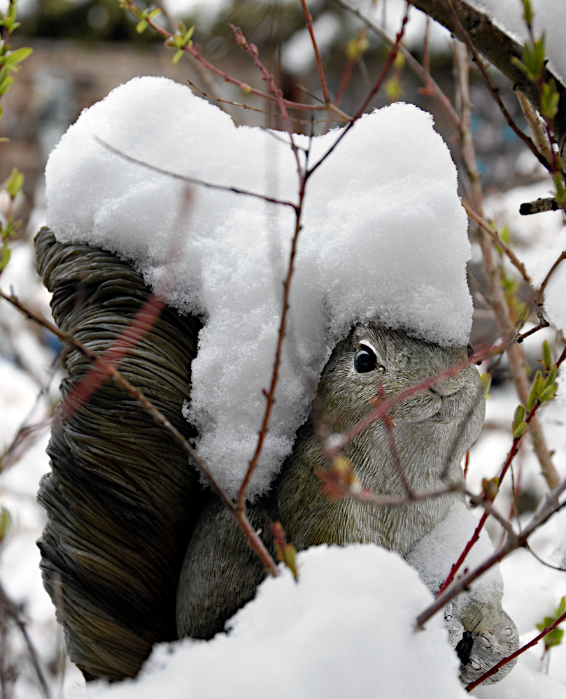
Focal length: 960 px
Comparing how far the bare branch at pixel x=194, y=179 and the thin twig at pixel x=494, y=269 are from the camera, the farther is the thin twig.
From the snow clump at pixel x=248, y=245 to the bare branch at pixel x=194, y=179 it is 70 mm.
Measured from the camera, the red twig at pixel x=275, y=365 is 407 mm away.
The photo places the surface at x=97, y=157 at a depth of 538 mm.
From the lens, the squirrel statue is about 535 mm away.
